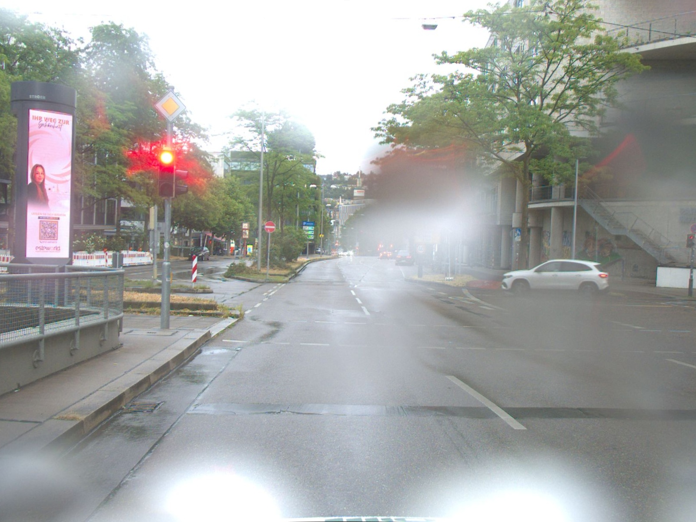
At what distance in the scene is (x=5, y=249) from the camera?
43.5 metres

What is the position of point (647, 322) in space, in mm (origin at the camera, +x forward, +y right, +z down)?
(18243, 7745, 1520)

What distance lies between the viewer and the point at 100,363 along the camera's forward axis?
28.2 ft

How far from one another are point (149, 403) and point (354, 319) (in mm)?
10017

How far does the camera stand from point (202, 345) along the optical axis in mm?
11521

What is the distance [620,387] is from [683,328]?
9.22 metres

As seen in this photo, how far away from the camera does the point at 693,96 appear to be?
41743 millimetres

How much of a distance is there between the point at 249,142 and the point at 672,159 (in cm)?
3213

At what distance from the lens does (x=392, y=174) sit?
4177 cm

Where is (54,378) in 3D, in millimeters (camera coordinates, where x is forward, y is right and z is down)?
(7595, -3181, 1208)

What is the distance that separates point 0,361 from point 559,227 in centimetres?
4341

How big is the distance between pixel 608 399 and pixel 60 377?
603cm

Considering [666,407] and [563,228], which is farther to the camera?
[563,228]

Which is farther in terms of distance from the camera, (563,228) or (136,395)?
(563,228)

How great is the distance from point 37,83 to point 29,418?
12.3 metres

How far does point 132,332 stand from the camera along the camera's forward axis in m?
11.7

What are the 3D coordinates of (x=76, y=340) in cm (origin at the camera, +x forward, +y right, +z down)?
(843, -326, 91)

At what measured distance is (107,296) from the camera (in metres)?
9.28

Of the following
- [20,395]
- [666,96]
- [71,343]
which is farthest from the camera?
[666,96]

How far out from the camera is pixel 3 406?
6.22m

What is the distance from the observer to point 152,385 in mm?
8087

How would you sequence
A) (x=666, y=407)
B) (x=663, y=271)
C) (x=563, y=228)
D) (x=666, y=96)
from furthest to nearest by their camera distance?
1. (x=563, y=228)
2. (x=666, y=96)
3. (x=663, y=271)
4. (x=666, y=407)

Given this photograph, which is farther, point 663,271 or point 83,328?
point 663,271
